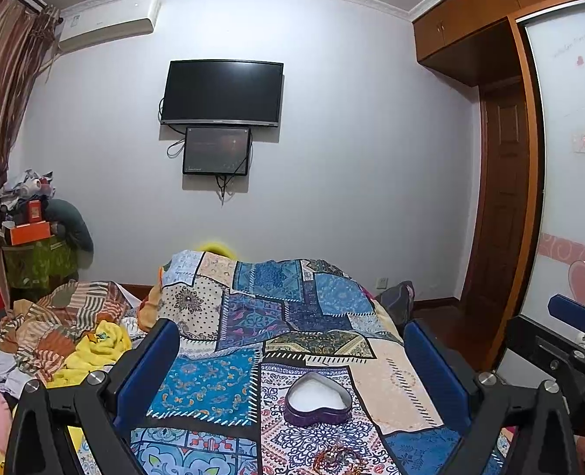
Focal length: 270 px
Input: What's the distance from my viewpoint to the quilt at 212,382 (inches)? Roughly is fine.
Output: 16in.
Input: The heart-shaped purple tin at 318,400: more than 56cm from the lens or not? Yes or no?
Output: No.
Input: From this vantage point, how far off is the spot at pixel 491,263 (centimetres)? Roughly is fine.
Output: 167cm.
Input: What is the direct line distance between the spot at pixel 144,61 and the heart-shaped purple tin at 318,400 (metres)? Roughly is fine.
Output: 2.03m.
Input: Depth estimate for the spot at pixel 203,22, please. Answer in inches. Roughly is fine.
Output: 52in.
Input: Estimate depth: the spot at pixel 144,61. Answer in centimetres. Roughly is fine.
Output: 132cm.
